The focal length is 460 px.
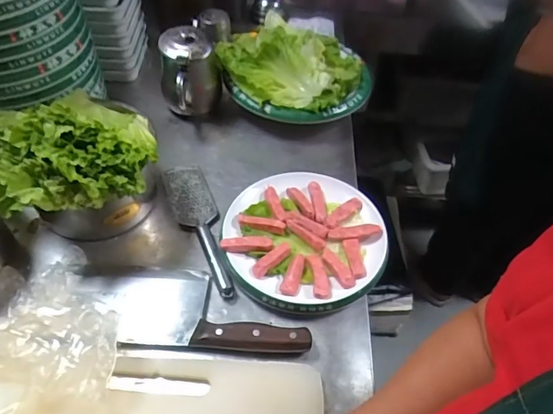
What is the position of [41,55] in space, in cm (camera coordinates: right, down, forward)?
(-29.2, -18.9, 59.0)

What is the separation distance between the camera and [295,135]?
74.5 cm

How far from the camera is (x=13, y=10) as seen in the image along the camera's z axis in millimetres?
543

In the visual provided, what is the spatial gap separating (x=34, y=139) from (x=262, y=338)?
1.052 ft

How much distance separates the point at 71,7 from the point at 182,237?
335 millimetres

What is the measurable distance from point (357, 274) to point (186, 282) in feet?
0.664

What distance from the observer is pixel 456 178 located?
1.077 metres

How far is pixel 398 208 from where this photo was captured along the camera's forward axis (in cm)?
164.7

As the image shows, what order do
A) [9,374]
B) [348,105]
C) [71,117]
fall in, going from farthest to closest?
[348,105] > [71,117] > [9,374]

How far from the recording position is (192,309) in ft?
1.699

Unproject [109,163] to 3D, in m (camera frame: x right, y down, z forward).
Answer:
(-0.178, -0.047, 0.501)

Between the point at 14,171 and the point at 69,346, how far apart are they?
18.4 cm

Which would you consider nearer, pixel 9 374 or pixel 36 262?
pixel 9 374

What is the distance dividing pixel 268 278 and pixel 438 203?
134.8 cm

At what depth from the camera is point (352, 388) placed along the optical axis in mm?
474

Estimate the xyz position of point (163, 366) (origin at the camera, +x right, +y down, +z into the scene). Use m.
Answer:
(-0.114, 0.163, 0.471)

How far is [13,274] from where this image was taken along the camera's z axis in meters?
0.541

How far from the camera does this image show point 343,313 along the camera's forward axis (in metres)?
0.532

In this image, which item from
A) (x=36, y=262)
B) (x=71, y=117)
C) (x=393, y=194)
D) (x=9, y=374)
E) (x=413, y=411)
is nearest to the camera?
(x=413, y=411)

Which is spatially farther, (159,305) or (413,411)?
(159,305)

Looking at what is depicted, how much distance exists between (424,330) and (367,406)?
4.021ft

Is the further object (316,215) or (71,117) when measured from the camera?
(316,215)

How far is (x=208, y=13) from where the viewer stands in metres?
0.889
